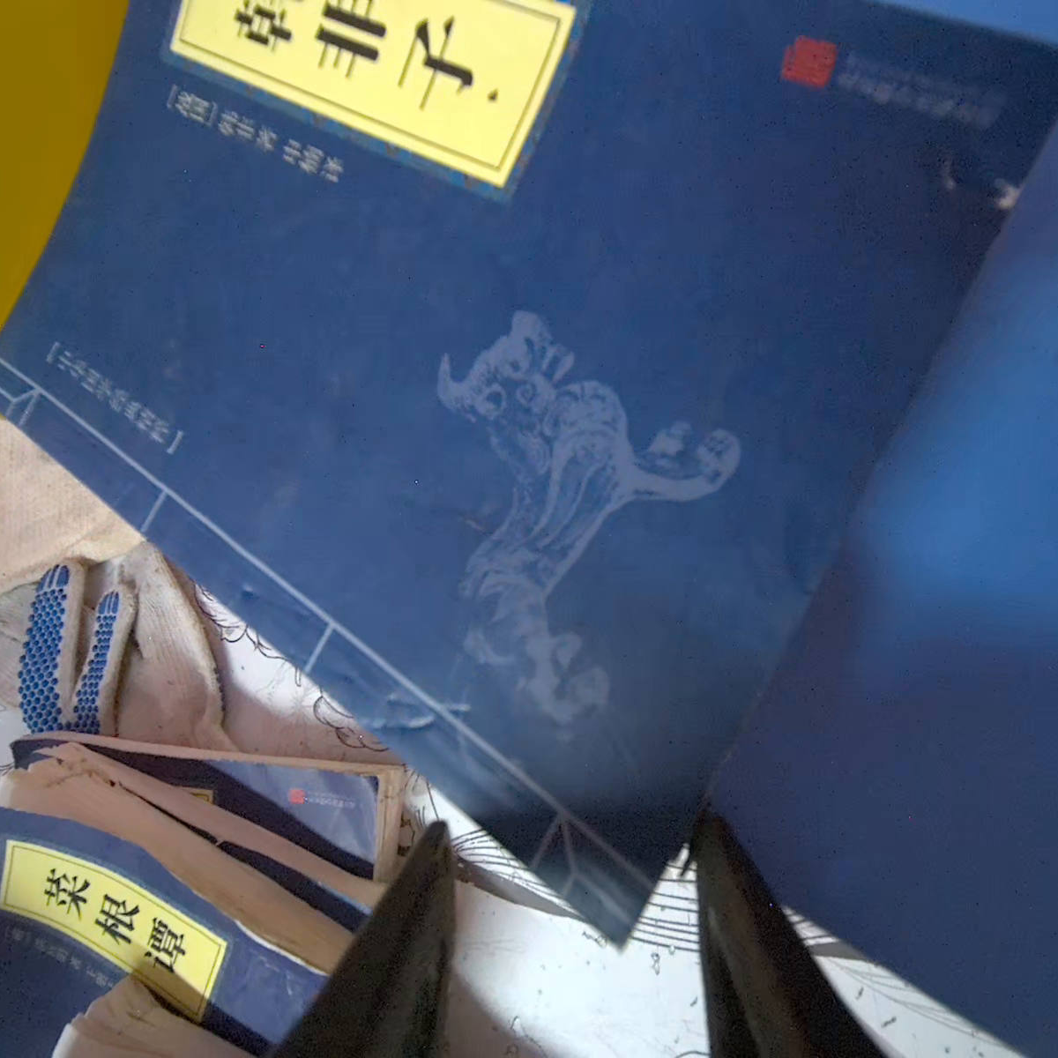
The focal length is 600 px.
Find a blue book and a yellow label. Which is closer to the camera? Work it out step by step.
Blue book: pixel (488, 306), depth ≈ 10.3 cm
Yellow label: pixel (58, 890), depth ≈ 22.2 cm
Depths: 10.3 < 22.2
Closer: blue book
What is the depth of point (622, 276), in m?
0.10
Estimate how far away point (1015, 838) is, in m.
0.09
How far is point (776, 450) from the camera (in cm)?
8.5
